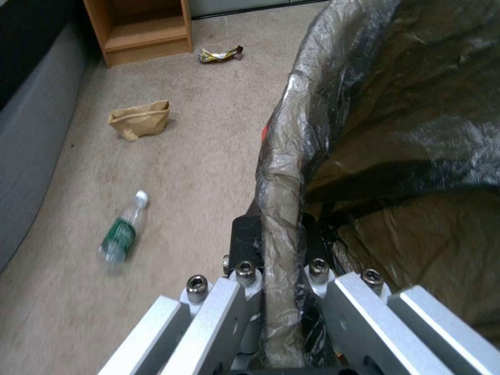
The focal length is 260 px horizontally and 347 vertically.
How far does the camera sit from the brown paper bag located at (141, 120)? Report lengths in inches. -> 31.4 inches
